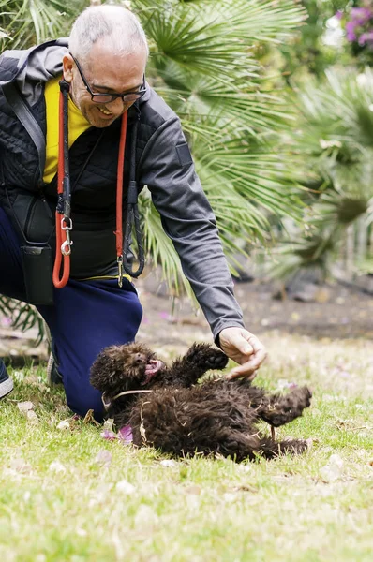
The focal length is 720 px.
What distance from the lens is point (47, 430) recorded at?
2.80 metres

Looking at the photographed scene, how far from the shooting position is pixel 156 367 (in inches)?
108

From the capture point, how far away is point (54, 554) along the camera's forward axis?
158 centimetres

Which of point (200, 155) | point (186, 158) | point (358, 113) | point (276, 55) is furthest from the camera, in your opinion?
point (276, 55)

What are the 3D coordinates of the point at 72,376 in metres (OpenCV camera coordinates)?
(-0.49, 0.41, 3.14)

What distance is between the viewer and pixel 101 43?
2.52 meters

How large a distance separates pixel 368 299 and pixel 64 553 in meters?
10.6

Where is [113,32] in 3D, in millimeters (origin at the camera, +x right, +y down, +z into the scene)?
(-253, -868, 2521)

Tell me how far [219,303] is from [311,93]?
5370 millimetres

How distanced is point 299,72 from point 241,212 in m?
8.99

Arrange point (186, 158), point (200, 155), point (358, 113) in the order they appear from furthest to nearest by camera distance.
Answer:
point (358, 113), point (200, 155), point (186, 158)

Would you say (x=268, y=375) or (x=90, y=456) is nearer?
(x=90, y=456)

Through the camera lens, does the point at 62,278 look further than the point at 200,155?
No

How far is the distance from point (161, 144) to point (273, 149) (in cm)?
215

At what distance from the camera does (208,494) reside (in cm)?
210

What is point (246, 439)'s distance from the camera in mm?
2461

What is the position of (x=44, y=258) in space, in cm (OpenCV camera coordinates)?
(-60, -9, 304)

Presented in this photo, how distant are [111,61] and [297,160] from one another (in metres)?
2.67

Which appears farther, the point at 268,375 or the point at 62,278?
the point at 268,375

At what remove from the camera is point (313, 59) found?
12.1 m

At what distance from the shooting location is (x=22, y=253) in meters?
3.08

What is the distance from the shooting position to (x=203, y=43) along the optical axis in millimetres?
4371

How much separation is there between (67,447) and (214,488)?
0.63m
